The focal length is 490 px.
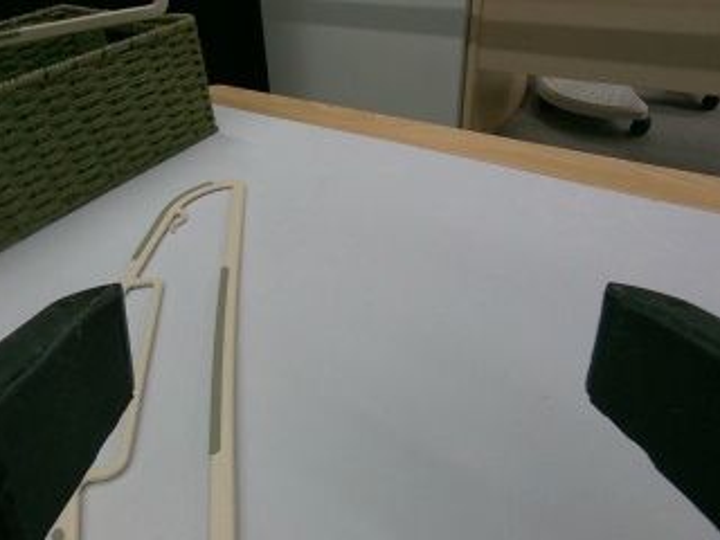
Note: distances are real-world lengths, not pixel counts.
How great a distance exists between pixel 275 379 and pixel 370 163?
0.256 metres

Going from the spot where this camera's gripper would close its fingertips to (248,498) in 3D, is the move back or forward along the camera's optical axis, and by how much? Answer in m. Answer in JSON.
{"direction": "forward", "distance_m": 0.111}

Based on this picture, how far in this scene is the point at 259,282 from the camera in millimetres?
341

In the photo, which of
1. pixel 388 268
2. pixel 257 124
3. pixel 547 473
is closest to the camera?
pixel 547 473

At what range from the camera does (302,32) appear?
63.74 inches

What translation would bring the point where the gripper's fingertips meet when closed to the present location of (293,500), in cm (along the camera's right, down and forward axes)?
(-2.9, 10.0, 11.0)

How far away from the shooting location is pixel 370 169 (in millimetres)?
455

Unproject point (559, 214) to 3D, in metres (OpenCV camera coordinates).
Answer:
(0.149, -0.042, 0.384)

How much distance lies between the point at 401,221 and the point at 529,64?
1.209 m

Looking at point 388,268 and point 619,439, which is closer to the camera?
point 619,439

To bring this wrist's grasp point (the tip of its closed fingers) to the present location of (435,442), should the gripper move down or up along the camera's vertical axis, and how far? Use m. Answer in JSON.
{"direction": "down", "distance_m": 0.078}

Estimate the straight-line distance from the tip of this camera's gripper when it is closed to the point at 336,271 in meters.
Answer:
0.235

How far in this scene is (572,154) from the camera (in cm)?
49.1

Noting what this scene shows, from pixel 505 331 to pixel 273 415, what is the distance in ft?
0.468

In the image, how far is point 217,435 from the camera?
246 millimetres

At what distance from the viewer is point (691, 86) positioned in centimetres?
122.5

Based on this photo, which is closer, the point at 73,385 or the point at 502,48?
the point at 73,385

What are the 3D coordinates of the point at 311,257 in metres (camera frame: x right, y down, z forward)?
(-0.037, -0.009, 0.361)

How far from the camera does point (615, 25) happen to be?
1.234 m

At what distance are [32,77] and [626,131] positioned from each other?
184.0 centimetres

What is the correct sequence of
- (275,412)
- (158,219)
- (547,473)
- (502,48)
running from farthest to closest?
(502,48) > (158,219) > (275,412) > (547,473)

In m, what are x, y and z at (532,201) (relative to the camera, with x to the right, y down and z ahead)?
(0.134, -0.054, 0.400)

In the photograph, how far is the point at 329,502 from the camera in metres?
0.222

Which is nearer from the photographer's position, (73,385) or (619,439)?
(73,385)

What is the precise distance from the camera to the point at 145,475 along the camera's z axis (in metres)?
0.232

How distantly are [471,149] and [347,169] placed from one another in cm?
13.8

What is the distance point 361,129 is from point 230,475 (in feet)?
1.412
